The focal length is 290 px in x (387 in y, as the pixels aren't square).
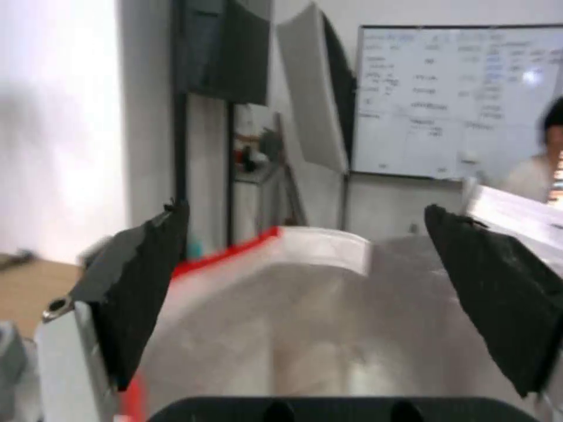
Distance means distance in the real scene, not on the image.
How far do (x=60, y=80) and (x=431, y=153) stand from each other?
101.19 inches

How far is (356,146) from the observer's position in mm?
2591

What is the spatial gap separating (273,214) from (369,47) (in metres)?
1.373

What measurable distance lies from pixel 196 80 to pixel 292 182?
6.646 feet

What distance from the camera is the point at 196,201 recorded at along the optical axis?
1.173 metres

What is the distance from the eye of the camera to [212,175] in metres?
1.303

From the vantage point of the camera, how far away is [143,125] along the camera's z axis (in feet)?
2.749

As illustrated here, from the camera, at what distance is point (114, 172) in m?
0.790

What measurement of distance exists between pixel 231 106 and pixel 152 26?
1.837ft

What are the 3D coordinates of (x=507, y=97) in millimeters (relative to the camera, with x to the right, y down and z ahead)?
(1830, -704, 2322)

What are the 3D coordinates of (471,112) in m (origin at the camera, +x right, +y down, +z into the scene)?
(1.573, -0.624, 2.382)

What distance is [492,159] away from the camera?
2.429 metres

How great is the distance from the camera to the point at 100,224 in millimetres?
831

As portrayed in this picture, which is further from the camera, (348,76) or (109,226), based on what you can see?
(348,76)

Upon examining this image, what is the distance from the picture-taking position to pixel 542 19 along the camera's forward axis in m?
2.321

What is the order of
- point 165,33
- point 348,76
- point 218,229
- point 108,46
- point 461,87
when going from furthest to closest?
point 461,87
point 348,76
point 218,229
point 165,33
point 108,46

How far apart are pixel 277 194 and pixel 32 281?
82.37 inches

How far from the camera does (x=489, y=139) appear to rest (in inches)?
94.45

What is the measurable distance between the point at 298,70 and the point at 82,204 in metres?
1.245

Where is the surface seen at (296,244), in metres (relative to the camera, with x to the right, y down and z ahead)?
(0.012, 0.025, 0.283)

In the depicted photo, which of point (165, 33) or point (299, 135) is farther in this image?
point (299, 135)

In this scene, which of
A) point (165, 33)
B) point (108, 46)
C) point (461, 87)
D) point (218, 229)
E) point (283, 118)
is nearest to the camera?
point (108, 46)

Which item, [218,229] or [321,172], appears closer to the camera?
[218,229]
